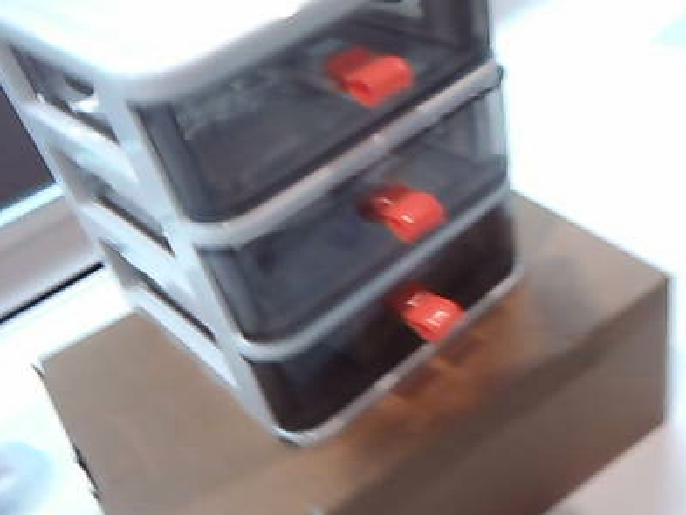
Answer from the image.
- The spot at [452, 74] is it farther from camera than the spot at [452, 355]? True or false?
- false
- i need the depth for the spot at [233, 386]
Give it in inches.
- 12.4 inches
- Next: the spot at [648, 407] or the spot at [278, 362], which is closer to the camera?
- the spot at [278, 362]
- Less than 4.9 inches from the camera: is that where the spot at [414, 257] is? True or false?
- false
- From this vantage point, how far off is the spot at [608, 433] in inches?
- 13.8 inches
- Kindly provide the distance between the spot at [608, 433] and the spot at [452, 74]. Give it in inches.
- 7.1 inches
